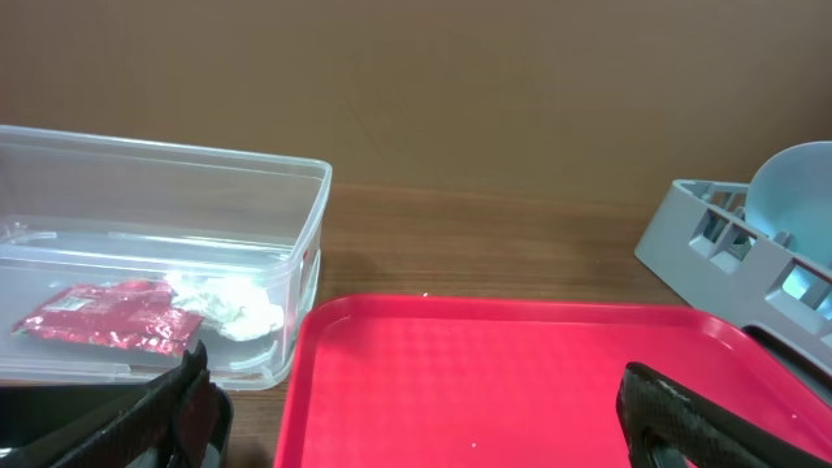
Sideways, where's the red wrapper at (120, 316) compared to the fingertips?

left: 0.203 m

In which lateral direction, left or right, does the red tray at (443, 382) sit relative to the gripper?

right

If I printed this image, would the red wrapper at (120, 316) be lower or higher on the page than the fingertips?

higher

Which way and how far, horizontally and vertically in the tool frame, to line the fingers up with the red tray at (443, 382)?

right: 0.021 m / down: 0.165 m

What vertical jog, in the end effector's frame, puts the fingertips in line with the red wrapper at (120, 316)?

down: 0.104 m

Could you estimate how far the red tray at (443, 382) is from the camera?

0.314 m

